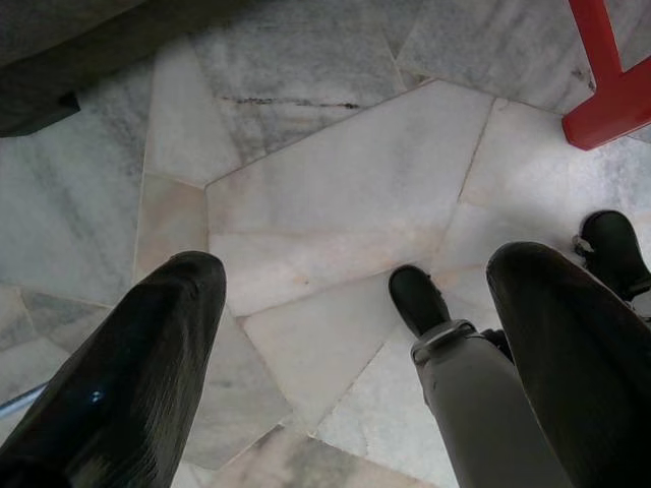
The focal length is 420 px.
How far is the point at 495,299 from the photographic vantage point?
108mm

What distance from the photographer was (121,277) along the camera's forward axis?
0.726m

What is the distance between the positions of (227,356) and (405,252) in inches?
13.70

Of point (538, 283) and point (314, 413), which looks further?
point (314, 413)

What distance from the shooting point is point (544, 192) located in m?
0.622

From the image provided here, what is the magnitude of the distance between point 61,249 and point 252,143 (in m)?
0.400

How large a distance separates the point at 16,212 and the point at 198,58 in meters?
0.435

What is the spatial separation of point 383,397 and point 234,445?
0.915 feet

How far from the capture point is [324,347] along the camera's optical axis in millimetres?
683

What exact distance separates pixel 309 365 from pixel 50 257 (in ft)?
1.656

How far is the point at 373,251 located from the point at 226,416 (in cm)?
38.5

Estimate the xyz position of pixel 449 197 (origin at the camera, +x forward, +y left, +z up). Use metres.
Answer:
(0.638, -0.186, 0.072)

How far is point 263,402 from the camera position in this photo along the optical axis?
70.7 cm

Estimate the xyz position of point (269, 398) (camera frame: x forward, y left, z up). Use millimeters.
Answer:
(704, 101, -262)

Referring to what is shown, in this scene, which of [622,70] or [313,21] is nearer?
[622,70]

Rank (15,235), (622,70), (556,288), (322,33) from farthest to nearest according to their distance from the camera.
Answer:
(15,235) → (322,33) → (622,70) → (556,288)

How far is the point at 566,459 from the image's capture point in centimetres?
7.3

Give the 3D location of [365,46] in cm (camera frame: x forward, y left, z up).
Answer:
(63.4, -5.7, 30.4)

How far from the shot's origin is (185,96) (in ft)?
2.221

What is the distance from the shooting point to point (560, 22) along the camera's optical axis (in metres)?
0.599

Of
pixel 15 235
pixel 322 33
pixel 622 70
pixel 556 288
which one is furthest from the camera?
pixel 15 235

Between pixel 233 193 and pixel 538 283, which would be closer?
pixel 538 283

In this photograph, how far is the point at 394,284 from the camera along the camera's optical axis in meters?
0.652
